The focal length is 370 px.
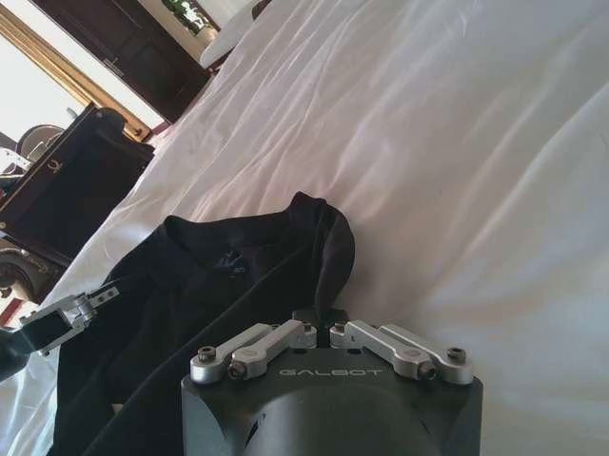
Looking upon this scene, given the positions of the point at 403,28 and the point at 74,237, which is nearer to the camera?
the point at 403,28

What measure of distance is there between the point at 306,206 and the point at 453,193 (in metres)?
0.10

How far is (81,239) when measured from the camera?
112.57 inches

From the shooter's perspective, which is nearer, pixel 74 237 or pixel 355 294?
pixel 355 294

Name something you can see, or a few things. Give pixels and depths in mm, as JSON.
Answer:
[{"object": "T-shirt", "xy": [239, 275], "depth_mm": 318}]

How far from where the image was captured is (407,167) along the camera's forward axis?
0.856 feet

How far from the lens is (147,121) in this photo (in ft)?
15.76

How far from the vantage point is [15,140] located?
14.277ft

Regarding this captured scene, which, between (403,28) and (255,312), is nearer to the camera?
(255,312)

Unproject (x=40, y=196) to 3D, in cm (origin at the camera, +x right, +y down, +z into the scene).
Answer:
(-186.5, -25.4, 265.1)

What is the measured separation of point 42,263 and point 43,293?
10.14 inches

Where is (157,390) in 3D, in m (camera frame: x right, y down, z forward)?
(-0.085, 0.095, 0.220)

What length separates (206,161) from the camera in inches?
23.89

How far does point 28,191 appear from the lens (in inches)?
102.00

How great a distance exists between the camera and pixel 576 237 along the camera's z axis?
168 millimetres

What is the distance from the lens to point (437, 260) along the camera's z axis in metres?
0.21

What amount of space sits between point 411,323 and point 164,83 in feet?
16.59

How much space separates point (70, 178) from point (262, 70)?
272.0cm
